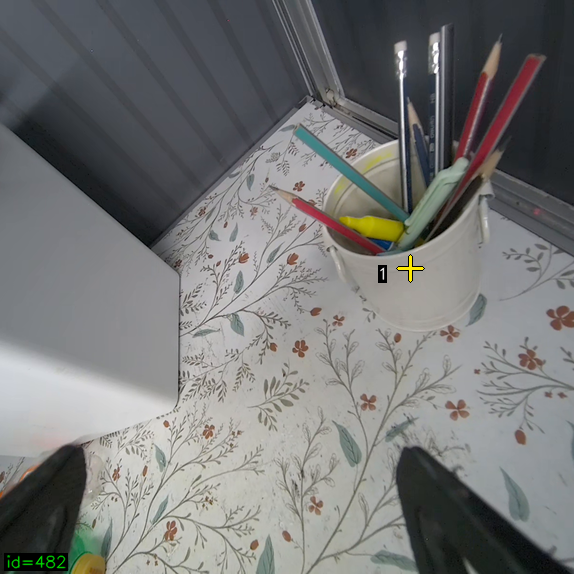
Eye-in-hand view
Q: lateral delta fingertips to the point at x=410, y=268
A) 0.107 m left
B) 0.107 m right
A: B)
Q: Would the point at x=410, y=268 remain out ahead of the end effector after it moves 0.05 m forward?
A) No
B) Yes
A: B)
